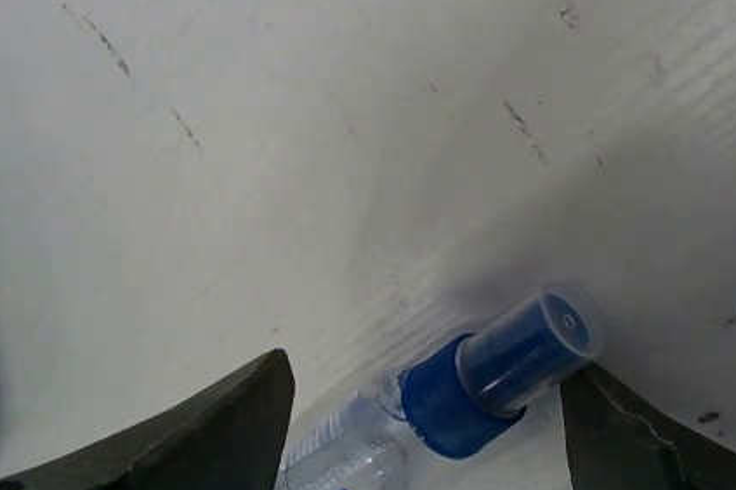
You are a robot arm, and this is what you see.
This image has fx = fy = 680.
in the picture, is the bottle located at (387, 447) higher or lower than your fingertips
lower
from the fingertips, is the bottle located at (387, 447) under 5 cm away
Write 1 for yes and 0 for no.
1
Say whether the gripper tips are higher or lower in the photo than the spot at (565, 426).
higher
